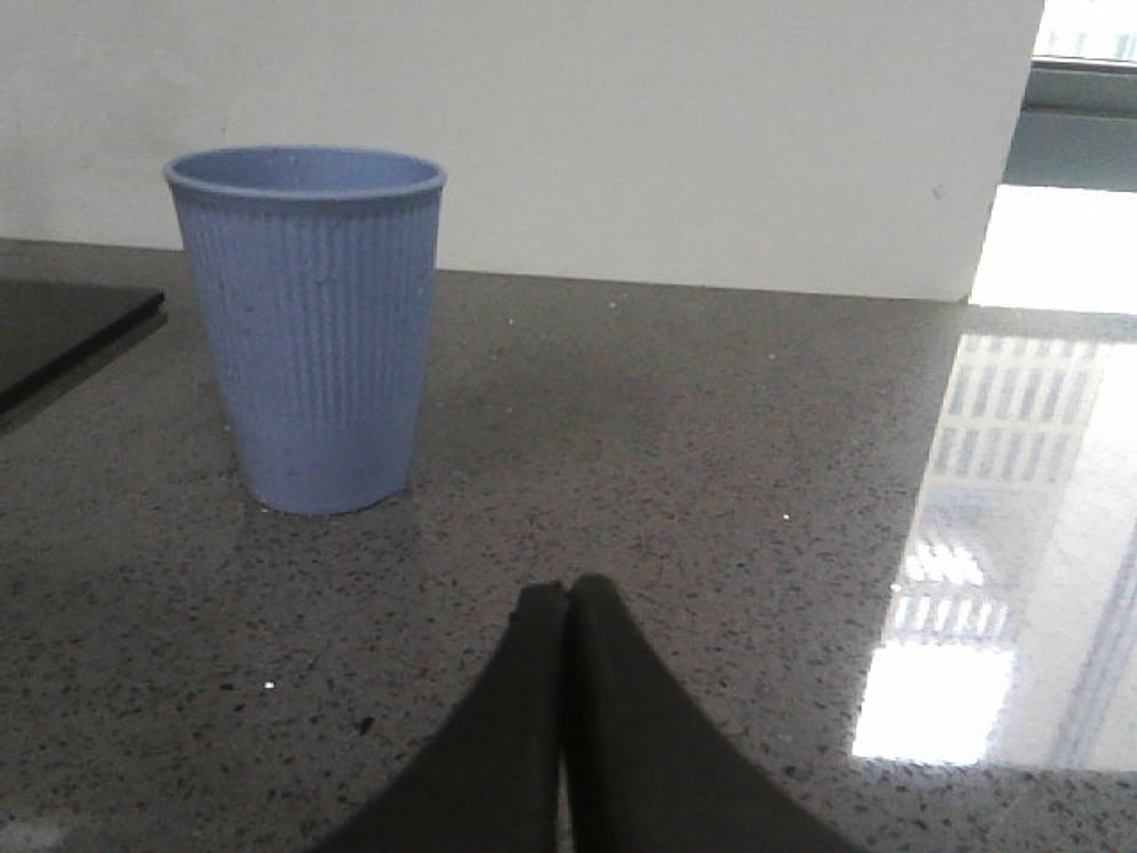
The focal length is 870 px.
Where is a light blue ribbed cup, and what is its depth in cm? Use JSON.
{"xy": [310, 240], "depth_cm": 23.4}
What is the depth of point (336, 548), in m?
0.27
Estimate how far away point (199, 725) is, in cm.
20.5
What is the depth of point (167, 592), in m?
0.25
